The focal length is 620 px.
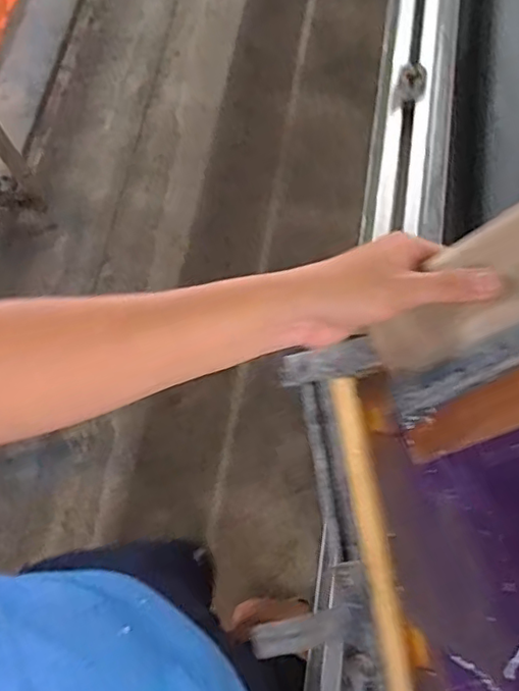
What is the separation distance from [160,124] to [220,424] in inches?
35.05

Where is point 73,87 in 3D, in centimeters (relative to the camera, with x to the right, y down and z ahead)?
(-50.1, -70.4, 182.0)

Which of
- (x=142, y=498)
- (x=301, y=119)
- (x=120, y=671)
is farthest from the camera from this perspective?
(x=301, y=119)

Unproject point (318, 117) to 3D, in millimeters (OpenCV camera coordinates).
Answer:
(167, -617, 1726)

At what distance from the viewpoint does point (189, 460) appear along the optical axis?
56.42 inches

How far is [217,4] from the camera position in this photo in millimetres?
2010

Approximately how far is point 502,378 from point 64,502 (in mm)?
1220

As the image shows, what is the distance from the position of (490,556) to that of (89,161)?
1.613m

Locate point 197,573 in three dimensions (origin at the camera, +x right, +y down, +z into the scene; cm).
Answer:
(-7.7, 28.9, 77.2)

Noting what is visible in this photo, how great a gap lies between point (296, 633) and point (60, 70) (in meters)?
1.724

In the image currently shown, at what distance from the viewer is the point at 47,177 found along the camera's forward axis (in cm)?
173.1

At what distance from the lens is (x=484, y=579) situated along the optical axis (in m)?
0.438

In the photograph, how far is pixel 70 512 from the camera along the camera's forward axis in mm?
1388

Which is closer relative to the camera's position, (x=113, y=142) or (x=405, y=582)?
(x=405, y=582)

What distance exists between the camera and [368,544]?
455mm

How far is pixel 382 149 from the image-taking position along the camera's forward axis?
79.0 cm

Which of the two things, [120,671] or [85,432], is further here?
[85,432]

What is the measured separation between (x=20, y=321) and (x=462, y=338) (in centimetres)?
27.5

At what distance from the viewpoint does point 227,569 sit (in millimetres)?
1304

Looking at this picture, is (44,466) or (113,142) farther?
(113,142)

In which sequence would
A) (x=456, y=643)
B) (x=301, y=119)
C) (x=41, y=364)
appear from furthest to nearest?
(x=301, y=119)
(x=456, y=643)
(x=41, y=364)

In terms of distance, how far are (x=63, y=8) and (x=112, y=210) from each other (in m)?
0.678

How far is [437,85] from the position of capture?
795 millimetres
